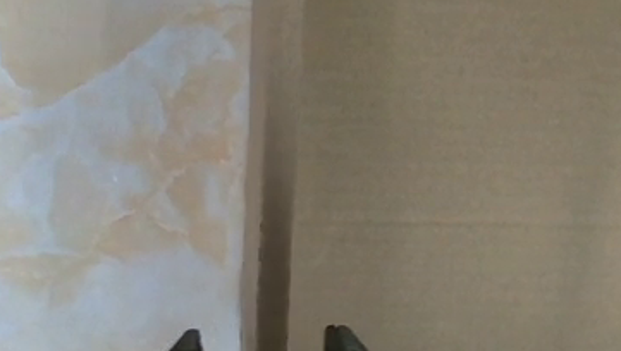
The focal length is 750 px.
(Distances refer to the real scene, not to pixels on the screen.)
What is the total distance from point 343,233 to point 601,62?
69mm

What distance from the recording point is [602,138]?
0.175m

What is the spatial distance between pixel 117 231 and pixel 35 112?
3.1 cm

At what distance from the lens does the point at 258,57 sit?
16.3 cm

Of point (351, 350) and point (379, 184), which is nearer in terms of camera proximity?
point (351, 350)

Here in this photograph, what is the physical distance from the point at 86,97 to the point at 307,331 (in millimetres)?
73

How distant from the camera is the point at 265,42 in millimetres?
161

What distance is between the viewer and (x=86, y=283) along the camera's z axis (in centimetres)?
16.7

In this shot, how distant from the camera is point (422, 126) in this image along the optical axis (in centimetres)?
16.9

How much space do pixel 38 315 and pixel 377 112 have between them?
90 mm

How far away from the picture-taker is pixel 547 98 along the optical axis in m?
0.172

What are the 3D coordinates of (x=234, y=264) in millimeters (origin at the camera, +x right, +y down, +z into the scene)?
(-18, 21, 171)

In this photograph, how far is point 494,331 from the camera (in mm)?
180

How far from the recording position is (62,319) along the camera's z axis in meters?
0.168

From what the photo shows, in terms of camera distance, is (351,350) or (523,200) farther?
(523,200)

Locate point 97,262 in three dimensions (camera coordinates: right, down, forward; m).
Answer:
(-0.049, 0.020, 0.167)

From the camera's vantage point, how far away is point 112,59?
0.524ft

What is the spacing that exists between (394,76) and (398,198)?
0.089 feet

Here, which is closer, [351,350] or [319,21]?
[351,350]

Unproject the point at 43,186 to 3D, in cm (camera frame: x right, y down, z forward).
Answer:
(-5.9, 0.2, 16.2)
